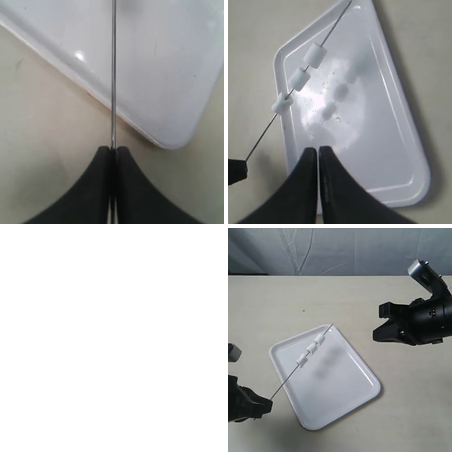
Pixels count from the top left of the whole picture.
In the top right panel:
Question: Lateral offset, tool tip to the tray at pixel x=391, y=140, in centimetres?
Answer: right: 8.2

